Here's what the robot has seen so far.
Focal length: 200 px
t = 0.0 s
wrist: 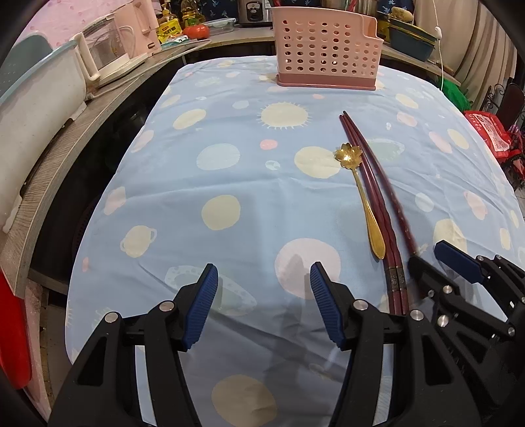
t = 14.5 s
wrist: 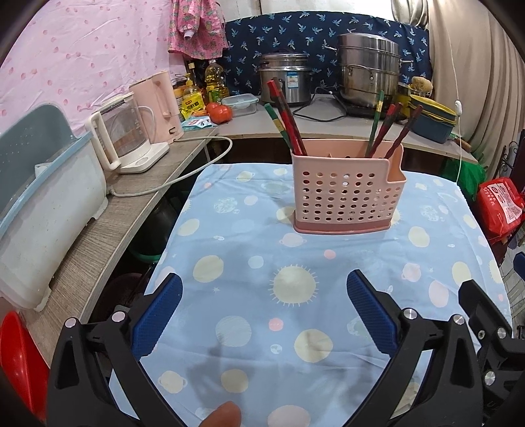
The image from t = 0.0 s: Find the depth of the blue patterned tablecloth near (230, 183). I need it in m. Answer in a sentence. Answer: From where the picture was taken, the blue patterned tablecloth near (230, 183) is about 0.188 metres away.
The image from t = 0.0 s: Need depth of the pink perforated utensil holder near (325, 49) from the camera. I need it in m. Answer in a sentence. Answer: Seen from the camera, the pink perforated utensil holder near (325, 49) lies at a depth of 0.228 metres.
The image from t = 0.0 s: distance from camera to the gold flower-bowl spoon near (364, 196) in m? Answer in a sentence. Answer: The z-distance from the camera to the gold flower-bowl spoon near (364, 196) is 0.169 metres.
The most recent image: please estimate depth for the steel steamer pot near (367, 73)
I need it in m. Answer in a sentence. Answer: Seen from the camera, the steel steamer pot near (367, 73) lies at a depth of 0.551 metres.
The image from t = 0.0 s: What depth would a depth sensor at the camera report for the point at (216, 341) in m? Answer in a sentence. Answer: Relative to the camera, the point at (216, 341) sits at a depth of 0.119 metres.
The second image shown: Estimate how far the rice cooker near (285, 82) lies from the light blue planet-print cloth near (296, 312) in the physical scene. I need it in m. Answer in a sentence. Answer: The real-world distance between the light blue planet-print cloth near (296, 312) and the rice cooker near (285, 82) is approximately 0.849 metres.
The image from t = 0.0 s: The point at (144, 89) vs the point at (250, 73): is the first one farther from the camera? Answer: Yes.
